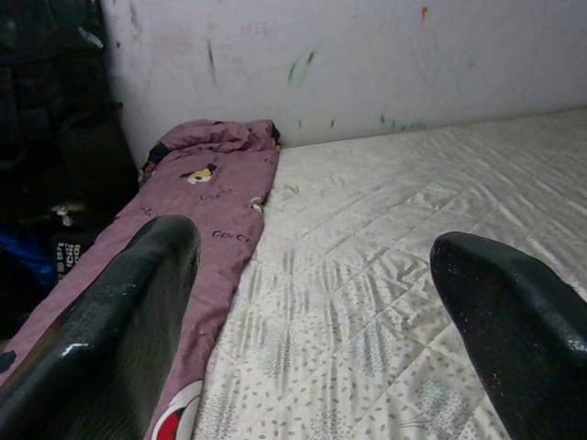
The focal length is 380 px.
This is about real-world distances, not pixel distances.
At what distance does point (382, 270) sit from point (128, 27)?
1147mm

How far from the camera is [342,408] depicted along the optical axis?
47.3 cm

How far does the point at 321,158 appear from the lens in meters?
1.236

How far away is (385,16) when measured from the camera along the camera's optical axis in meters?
1.202

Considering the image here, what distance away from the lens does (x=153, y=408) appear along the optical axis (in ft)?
0.254

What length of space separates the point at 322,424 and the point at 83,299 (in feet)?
1.529

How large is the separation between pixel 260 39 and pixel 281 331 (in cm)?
100.9

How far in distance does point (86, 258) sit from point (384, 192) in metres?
0.739

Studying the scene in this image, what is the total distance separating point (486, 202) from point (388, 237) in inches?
10.24

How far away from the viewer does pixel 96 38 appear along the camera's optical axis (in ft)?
3.962

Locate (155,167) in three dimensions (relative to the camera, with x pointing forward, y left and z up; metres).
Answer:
(1.321, 0.498, 0.186)

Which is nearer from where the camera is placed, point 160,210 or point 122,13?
point 160,210

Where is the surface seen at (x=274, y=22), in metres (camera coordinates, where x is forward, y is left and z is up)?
(1.215, 0.071, 0.643)

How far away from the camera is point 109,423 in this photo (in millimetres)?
61

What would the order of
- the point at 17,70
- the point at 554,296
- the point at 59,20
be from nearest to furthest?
the point at 554,296 < the point at 17,70 < the point at 59,20

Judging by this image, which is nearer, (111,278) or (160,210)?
(111,278)

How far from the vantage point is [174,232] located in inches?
3.52

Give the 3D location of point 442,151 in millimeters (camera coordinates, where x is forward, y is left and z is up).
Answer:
(1145, -447, 209)

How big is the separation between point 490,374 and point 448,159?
3.640ft

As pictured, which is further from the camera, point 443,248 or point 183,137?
point 183,137

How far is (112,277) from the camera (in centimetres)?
6.8

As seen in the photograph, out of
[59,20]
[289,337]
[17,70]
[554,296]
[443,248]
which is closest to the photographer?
[554,296]

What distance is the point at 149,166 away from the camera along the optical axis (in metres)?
1.343
